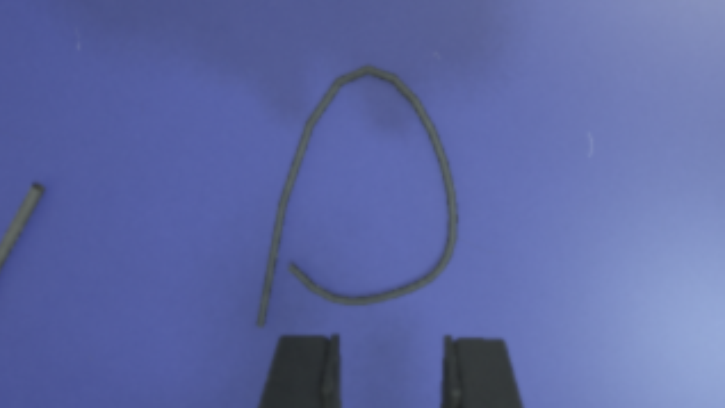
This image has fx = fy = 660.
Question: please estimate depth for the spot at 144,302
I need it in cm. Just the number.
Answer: 27.0

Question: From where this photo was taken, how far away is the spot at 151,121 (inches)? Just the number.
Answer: 10.0

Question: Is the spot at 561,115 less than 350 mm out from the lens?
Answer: yes

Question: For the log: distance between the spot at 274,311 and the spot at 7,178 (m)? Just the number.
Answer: 0.123

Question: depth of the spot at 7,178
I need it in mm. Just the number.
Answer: 275

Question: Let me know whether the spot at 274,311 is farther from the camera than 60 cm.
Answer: no

